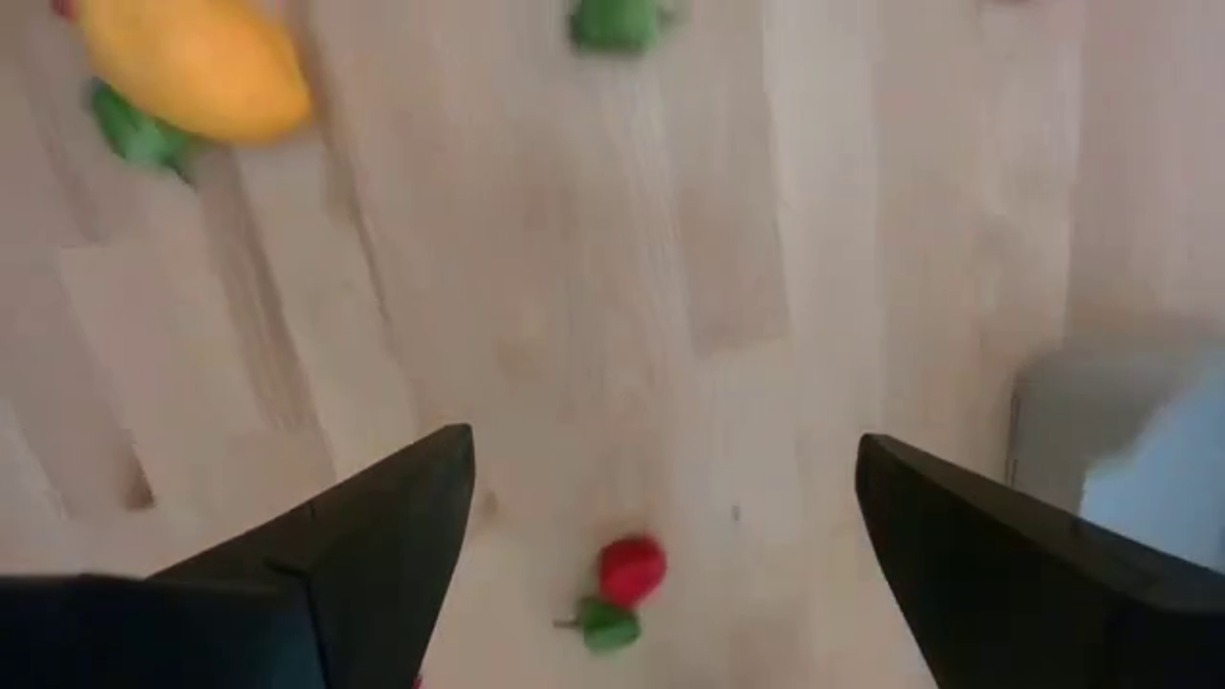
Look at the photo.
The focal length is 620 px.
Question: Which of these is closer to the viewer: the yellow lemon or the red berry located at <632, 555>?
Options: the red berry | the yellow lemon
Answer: the yellow lemon

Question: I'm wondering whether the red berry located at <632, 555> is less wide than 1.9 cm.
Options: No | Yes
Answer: No

